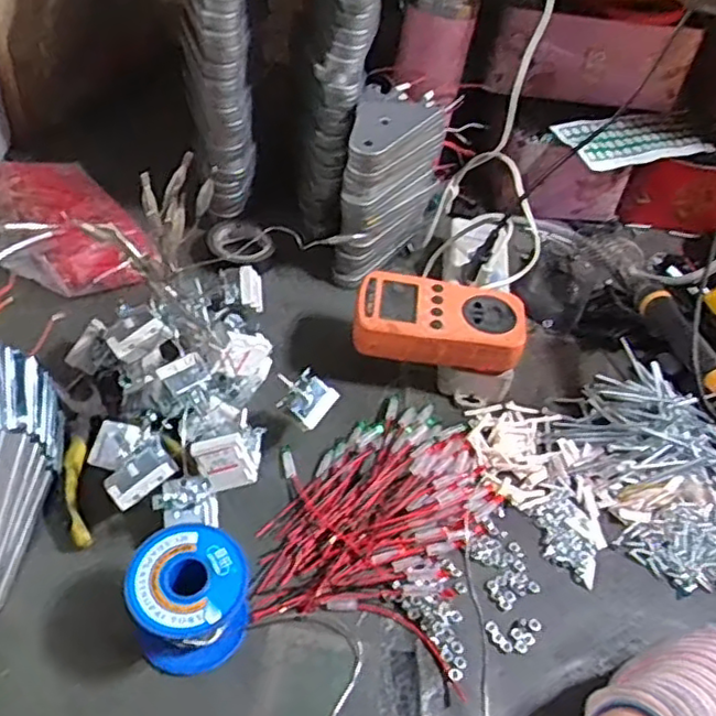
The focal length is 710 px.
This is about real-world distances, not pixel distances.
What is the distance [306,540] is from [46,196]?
1.233 ft

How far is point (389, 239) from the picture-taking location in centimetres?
64.1

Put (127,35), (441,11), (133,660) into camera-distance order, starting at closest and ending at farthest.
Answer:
(133,660)
(441,11)
(127,35)

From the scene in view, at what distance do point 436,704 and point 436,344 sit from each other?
23.9 cm

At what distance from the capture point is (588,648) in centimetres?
44.8

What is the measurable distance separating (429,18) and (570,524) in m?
0.439

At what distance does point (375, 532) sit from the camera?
46.7cm

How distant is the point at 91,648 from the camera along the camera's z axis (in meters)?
0.409

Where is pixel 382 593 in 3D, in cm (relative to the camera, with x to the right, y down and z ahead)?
(1.6, 14.9, 45.1)

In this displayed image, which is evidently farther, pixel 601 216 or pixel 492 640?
pixel 601 216

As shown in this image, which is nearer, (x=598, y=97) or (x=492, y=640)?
(x=492, y=640)

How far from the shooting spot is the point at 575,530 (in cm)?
49.9

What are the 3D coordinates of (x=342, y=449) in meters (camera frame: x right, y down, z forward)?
(-0.012, 0.068, 0.522)

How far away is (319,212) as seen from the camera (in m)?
0.661

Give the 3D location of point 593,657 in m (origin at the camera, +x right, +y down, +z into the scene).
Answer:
(0.148, 0.188, 0.446)

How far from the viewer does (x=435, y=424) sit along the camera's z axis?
537 mm

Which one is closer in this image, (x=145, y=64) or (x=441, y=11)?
(x=441, y=11)

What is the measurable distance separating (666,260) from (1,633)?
665 millimetres

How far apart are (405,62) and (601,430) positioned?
37.5 centimetres

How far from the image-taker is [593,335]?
24.82 inches

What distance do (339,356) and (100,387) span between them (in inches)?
7.33

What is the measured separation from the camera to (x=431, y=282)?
1.849 feet

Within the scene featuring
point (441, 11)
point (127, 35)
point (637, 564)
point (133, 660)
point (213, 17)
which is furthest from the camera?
point (127, 35)
